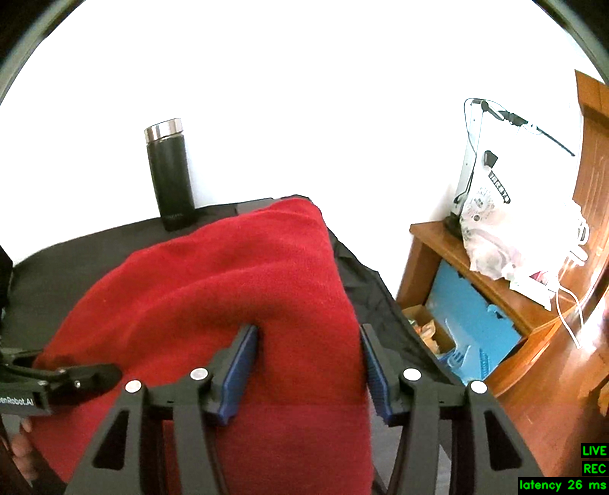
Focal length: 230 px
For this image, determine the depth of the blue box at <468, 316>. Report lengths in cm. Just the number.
60.7
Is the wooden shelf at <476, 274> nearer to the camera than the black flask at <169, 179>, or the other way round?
black flask
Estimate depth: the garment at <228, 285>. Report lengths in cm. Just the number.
13.3
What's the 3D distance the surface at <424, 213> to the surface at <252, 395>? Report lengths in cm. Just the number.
68.6
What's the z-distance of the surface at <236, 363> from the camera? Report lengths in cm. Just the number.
8.6
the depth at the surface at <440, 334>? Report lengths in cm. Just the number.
75.4
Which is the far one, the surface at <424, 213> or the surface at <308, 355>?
surface at <424, 213>
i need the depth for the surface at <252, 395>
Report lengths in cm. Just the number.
9.6
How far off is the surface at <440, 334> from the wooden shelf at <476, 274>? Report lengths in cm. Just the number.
39.4
